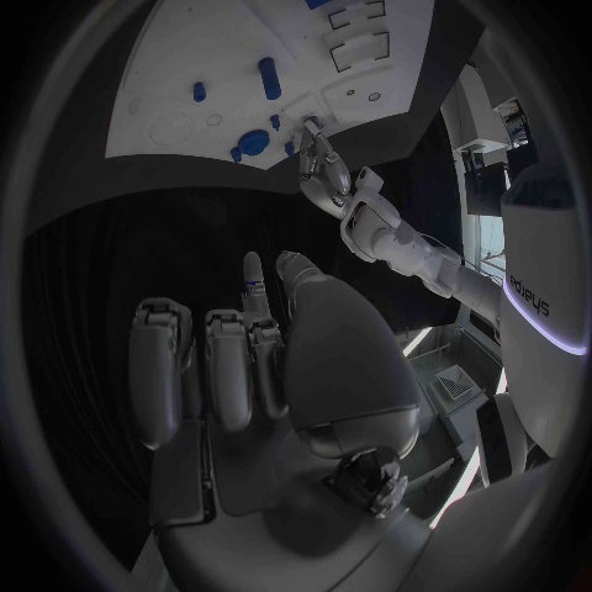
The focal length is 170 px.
**Need depth of the spot at 236,165 from the camera.**
about 13.6 in

**What distance separates the spot at 206,137 from the camera?**
about 8.1 in

**the depth at the spot at 172,147?**
about 7.2 in

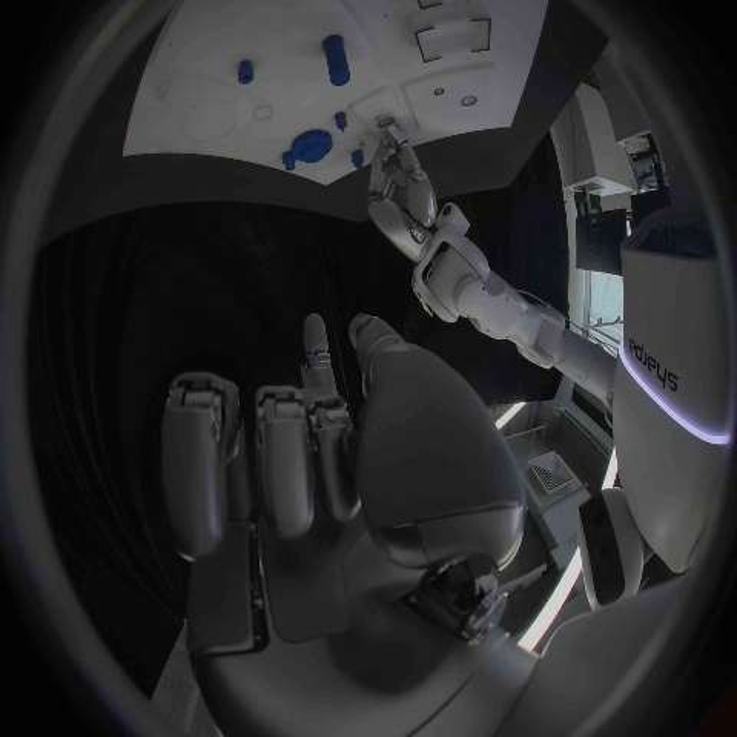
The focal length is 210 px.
**Need depth of the spot at 459,148 from the camera.**
about 11.9 in

**What distance separates the spot at 541,418 from the camera?**
about 95.4 in

**the depth at the spot at 438,183?**
about 19.5 in

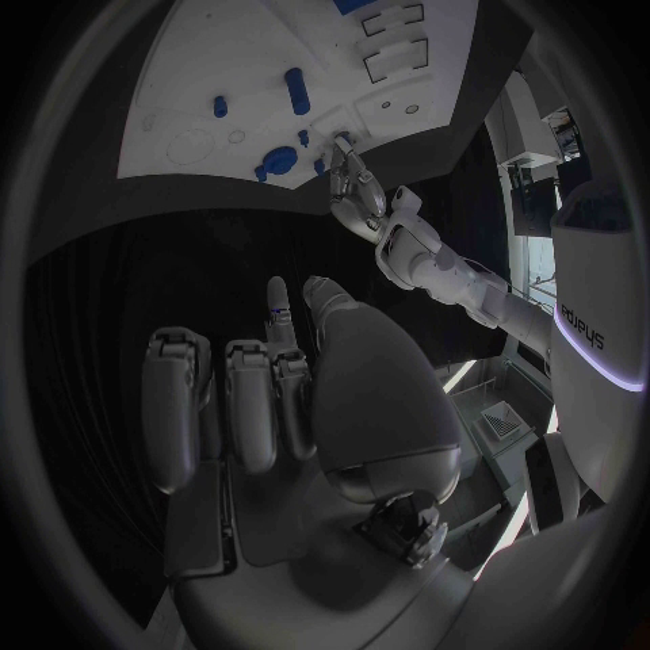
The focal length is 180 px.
**Need depth of the spot at 444,340 from the camera.**
about 46.6 in

**What distance separates the spot at 429,332 from the camera?**
about 45.8 in

**the depth at the spot at 232,175?**
about 10.4 in

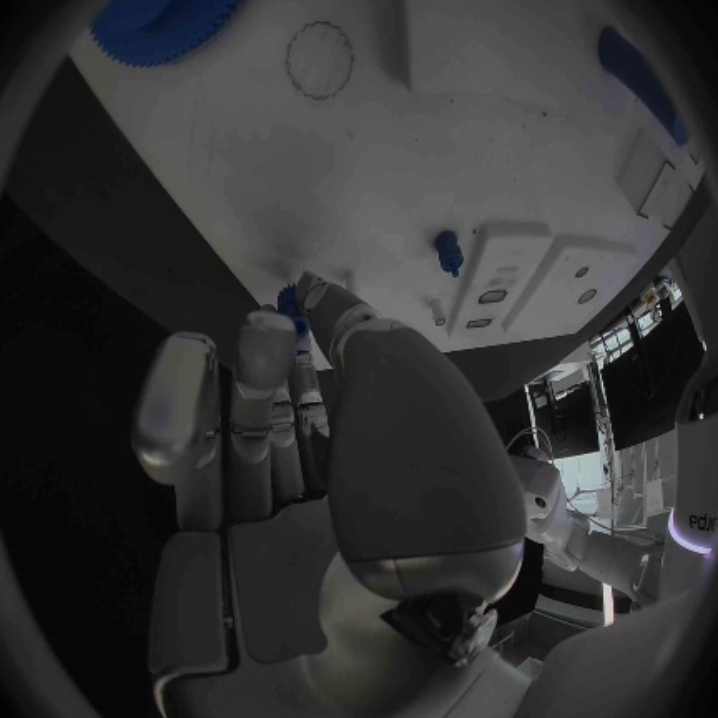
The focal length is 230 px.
**Need depth of the spot at 501,276 from the camera.**
about 5.7 in

**What distance separates the spot at 477,163 from the camera?**
about 3.3 in

**the depth at the spot at 384,163?**
about 3.4 in

